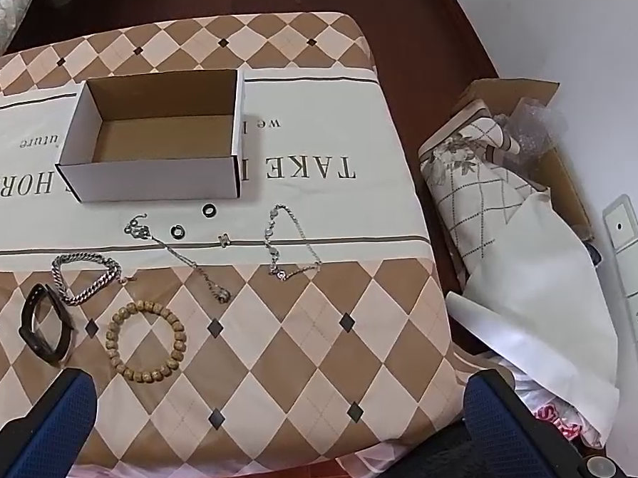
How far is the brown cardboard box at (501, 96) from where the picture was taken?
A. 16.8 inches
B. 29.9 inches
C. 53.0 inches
B. 29.9 inches
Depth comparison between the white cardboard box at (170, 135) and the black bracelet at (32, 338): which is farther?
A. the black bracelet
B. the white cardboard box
B. the white cardboard box
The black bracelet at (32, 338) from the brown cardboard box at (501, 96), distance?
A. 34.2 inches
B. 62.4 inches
A. 34.2 inches
